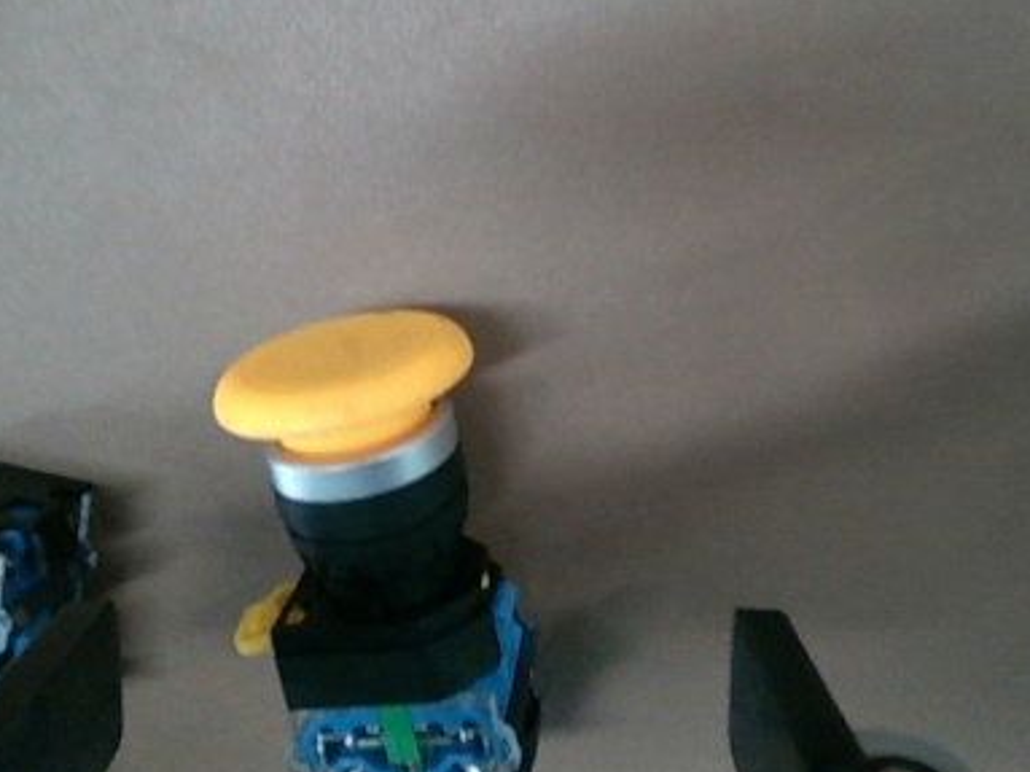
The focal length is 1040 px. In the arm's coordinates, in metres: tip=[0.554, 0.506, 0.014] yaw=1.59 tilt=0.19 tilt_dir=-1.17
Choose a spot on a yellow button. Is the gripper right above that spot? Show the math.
Yellow button: at (367, 558)
Going straight down, the gripper lands at: (436, 630)
Error right in the image ≈ -0.007 m
Error up in the image ≈ 0.018 m
Image right, in the arm's axes = (cos(yaw), sin(yaw)) = (cos(1.59), sin(1.59)) = (-0.019, 1.000)
Image up, in the arm's axes = (-sin(yaw), cos(yaw)) = (-1.000, -0.019)
Move = error right · image right + error up · image up = -0.007 · (-0.019, 1.000) + 0.018 · (-1.000, -0.019) = (-0.018, -0.007) m
Target = tip + move = (0.554, 0.506) + (-0.018, -0.007) = (0.536, 0.499) m
Distance to move = √((-0.018)² + (-0.007)²) = 0.019 m
Lined up (within 0.02 m)? 0.019 < 0.02, so yes
